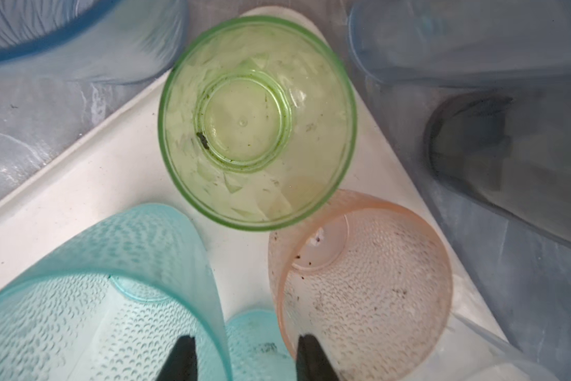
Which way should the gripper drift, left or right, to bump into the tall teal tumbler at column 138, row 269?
left

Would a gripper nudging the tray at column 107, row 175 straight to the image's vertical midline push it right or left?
right

